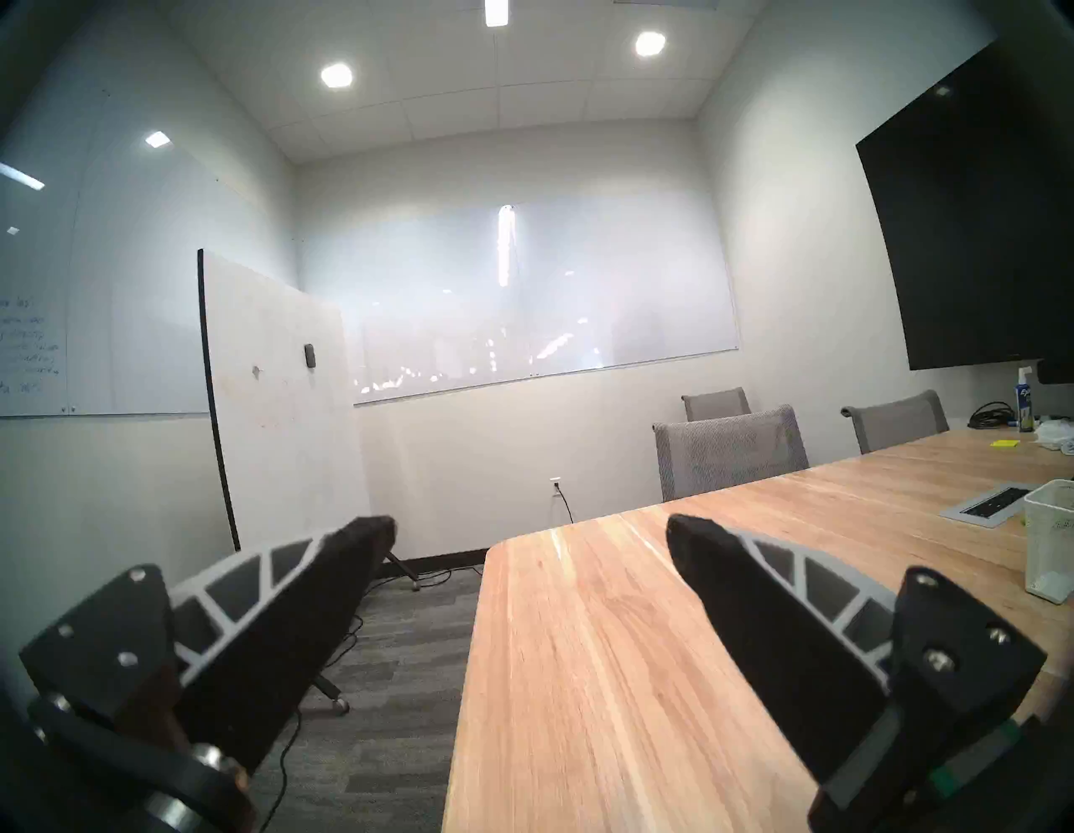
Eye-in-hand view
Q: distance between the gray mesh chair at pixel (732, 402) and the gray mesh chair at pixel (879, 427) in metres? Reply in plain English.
It's about 1.568 m.

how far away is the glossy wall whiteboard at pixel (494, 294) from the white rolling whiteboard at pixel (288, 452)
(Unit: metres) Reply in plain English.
That's roughly 1.621 m.

